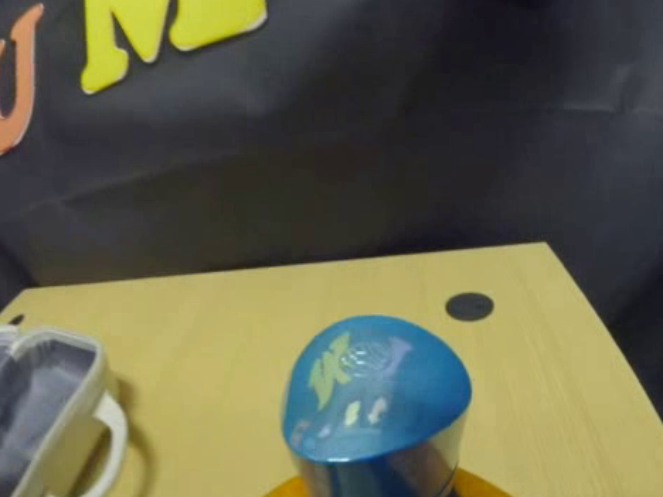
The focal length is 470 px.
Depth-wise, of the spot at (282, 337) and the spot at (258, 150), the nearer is the spot at (282, 337).
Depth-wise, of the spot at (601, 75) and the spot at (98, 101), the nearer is the spot at (601, 75).
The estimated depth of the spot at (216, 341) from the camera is 55.8 centimeters.
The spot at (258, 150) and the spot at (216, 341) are 31.2 centimeters apart.
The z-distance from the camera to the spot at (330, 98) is 61.5 centimeters.
